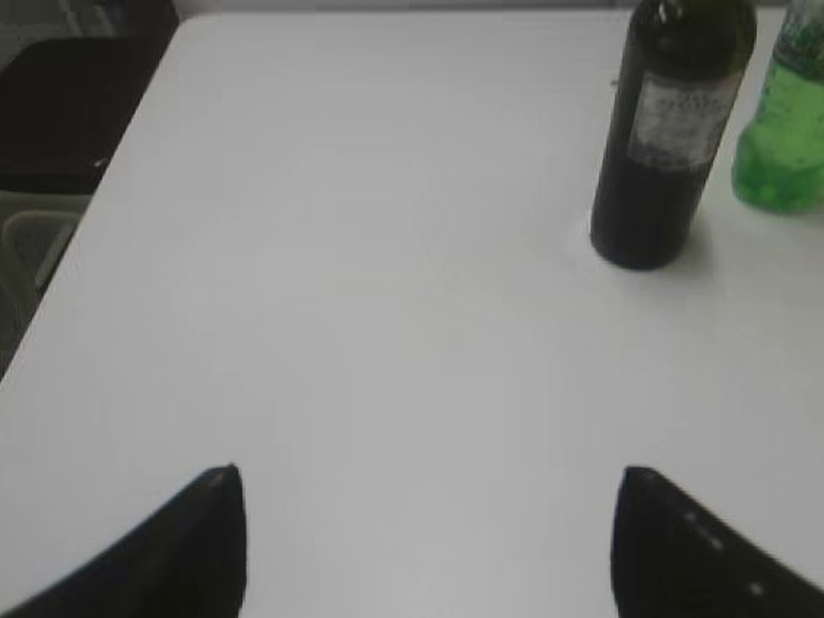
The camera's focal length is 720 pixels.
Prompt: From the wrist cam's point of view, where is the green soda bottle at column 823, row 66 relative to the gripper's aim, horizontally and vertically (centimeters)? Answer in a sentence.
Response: The gripper is lined up with the green soda bottle at column 823, row 66 once it moves 21.5 centimeters right and 6.8 centimeters up.

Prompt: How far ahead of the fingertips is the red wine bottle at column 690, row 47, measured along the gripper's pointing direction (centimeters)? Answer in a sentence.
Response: The approach depth from the fingertips to the red wine bottle at column 690, row 47 is about 26.3 centimeters.

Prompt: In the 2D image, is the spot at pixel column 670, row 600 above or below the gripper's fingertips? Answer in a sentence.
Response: In the 2D image, the spot at pixel column 670, row 600 is below the gripper's fingertips.

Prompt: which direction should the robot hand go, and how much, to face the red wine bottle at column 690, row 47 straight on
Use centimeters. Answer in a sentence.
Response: Centering the claw on the red wine bottle at column 690, row 47 means moving it 12.5 centimeters right and 7.7 centimeters up.

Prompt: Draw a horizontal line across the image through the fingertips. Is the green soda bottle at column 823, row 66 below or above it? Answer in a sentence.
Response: In the image, the green soda bottle at column 823, row 66 is above the fingertips.

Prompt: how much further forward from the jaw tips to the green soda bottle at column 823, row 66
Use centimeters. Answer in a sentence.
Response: Only counting the approach direction, the green soda bottle at column 823, row 66 is forward of the fingertip plane by 31.3 centimeters.

